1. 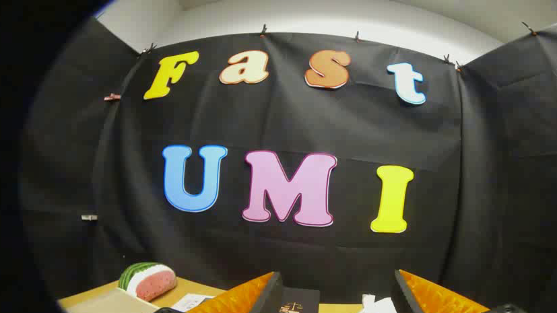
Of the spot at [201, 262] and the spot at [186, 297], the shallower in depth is the spot at [186, 297].
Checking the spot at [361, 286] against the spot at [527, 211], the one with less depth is the spot at [527, 211].
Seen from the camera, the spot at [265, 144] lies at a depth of 90 cm.
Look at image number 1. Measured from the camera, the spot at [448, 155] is 77 cm away.
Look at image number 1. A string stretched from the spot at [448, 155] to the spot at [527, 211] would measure 47 cm.
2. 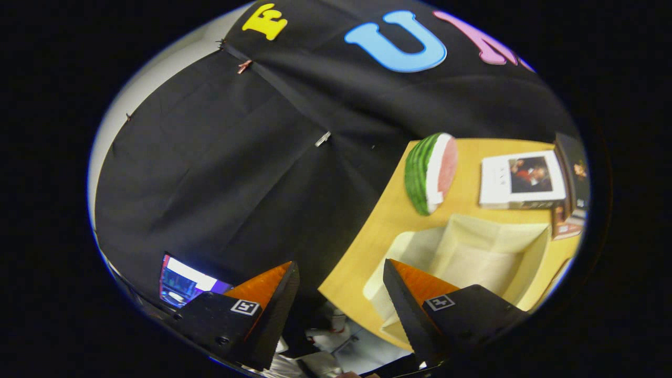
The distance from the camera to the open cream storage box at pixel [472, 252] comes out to 29 cm.
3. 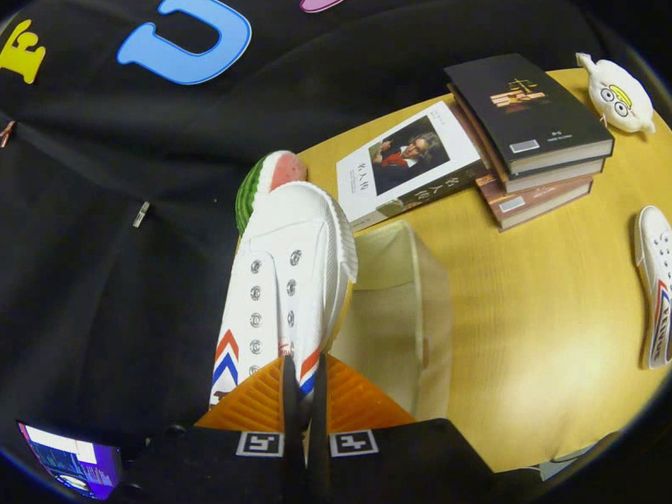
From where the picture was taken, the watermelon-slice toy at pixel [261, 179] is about 55 cm away.
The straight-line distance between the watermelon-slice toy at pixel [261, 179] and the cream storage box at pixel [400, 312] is 40 cm.
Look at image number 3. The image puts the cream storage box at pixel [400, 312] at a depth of 40 cm.
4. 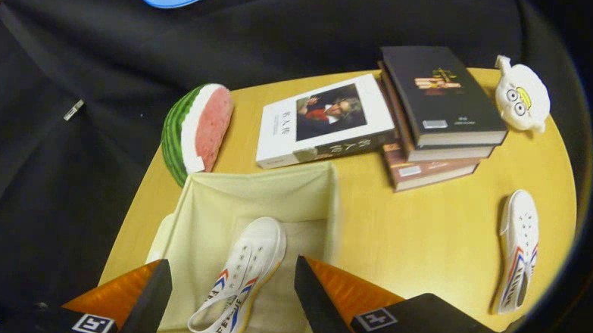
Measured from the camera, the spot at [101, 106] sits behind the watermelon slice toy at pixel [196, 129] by 26 cm.
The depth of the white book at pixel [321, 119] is 47 cm.
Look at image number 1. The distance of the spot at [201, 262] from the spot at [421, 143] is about 116 cm.
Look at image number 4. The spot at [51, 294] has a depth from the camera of 44 cm.
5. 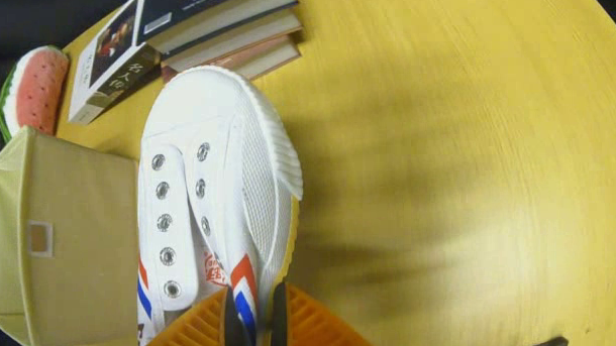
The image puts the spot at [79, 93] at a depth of 46 cm.
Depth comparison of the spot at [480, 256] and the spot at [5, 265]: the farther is the spot at [5, 265].
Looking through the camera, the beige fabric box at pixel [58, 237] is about 27 cm away.
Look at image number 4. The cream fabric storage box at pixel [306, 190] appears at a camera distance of 30 cm.
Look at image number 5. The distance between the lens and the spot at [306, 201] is 33 cm.
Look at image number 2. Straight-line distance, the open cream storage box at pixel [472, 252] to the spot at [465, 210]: 16 cm.
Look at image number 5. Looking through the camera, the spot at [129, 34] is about 39 cm away.
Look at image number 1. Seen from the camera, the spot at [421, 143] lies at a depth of 80 cm.
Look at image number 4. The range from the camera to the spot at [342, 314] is 9 cm.
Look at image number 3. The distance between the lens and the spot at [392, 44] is 47 cm.
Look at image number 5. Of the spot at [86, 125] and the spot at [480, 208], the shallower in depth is the spot at [480, 208].
